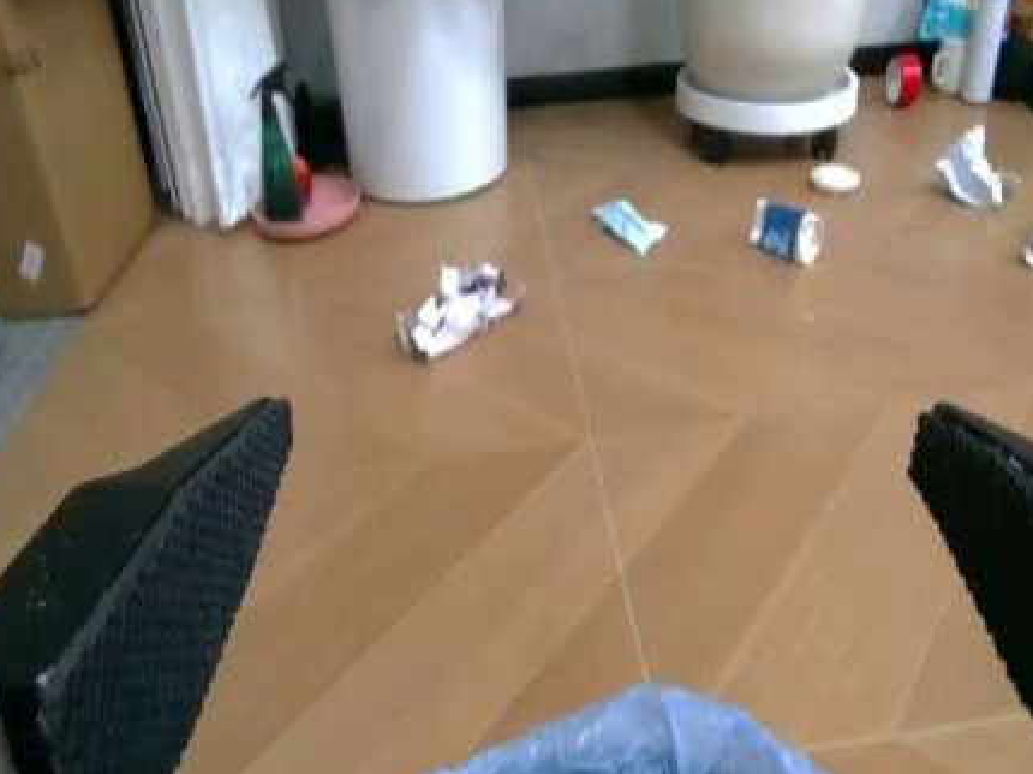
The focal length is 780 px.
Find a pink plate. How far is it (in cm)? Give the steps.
Position in the image: (335, 203)
Opposite edges: (267, 237), (354, 185)
Size in the image = √((354 − 267)² + (237 − 185)²) = 101 px
Actual size ≈ 21.2 cm
Distance = focal length × actual size ÷ size in the image = 780 × 21.2 ÷ 101 = 163.7 cm
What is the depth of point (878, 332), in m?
1.154
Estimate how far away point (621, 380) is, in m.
1.098
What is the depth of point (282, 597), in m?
0.834
